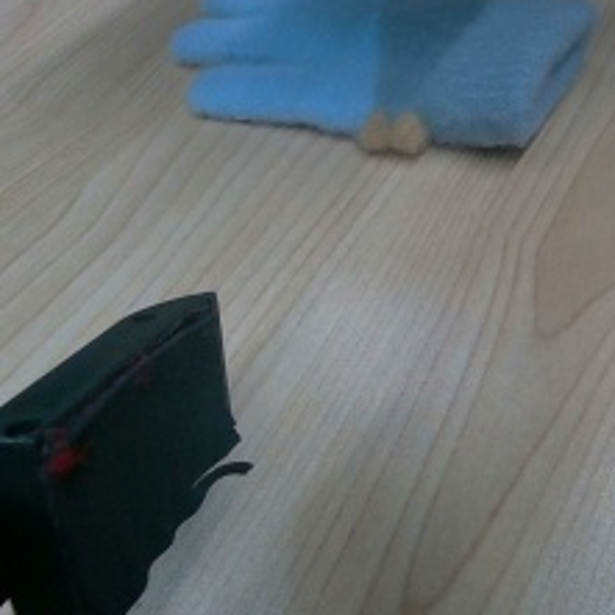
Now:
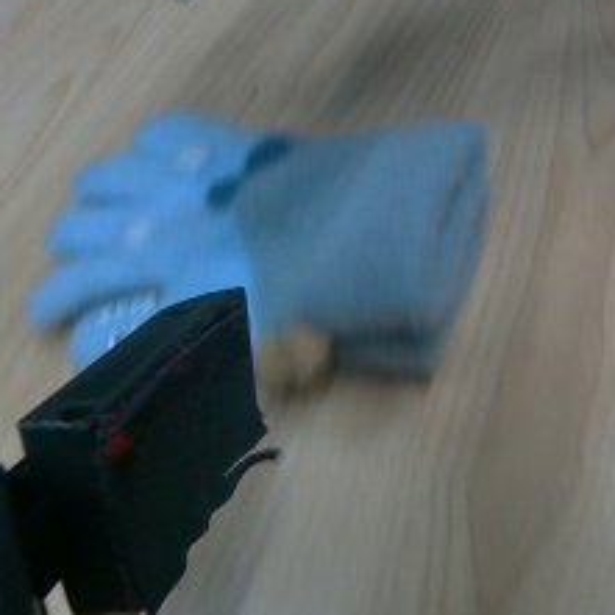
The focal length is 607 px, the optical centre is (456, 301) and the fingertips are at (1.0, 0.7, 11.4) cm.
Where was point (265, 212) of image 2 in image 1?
[400, 26]
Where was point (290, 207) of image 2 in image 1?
[421, 28]
